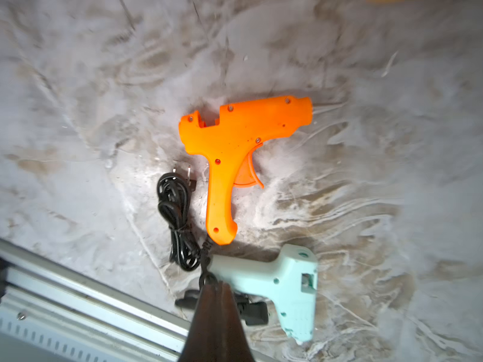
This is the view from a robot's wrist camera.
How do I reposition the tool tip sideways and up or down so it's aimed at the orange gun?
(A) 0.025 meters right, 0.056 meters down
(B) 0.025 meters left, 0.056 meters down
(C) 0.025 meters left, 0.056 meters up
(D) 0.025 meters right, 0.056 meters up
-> D
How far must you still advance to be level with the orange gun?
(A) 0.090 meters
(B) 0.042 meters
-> A
